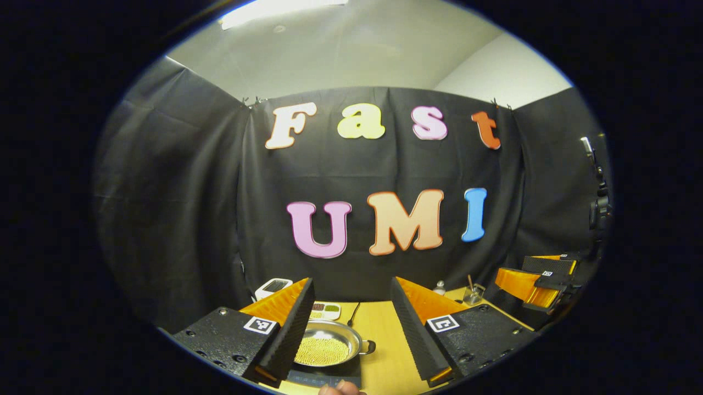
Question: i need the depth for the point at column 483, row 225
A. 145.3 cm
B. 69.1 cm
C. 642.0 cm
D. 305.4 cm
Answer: B

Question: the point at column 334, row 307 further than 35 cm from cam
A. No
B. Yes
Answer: B

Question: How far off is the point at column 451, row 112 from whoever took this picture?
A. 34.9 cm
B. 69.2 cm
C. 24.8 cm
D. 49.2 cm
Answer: B

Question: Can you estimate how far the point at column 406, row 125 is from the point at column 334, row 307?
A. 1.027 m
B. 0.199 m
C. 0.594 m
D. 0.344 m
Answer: A

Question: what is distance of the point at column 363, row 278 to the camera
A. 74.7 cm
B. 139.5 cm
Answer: A

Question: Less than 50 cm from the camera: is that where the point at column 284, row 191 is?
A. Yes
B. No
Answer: B

